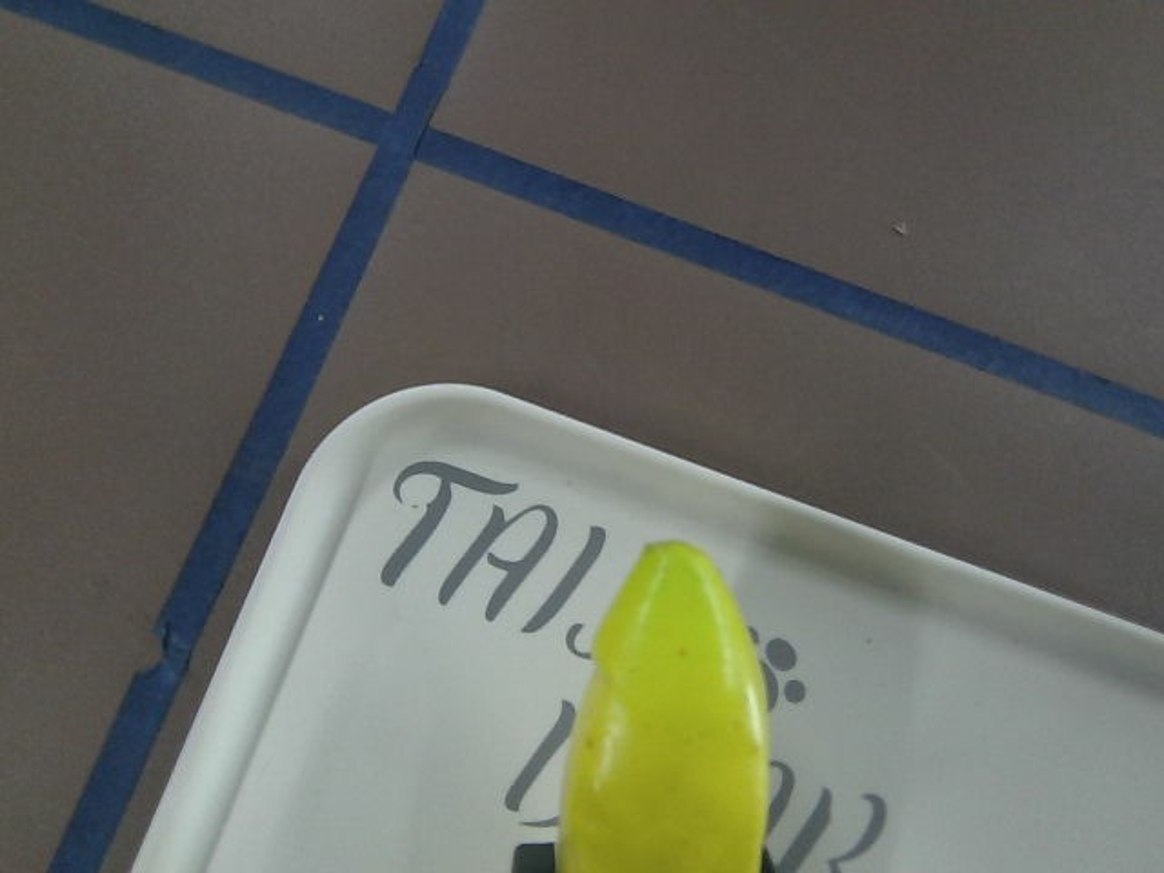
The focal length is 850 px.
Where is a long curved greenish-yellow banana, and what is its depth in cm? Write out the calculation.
Location: (664, 795)
Edge pixels: (582, 704), (765, 718)
Span in pixels = √((765 − 582)² + (718 − 704)²) = 184 px
Real span ≈ 2.8 cm
Distance from the camera = focal length × real span ÷ span in pixels = 850 × 2.8 ÷ 184 = 12.9 cm
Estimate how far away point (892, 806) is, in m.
0.189
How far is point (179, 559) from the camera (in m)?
0.190
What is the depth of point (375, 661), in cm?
18.6
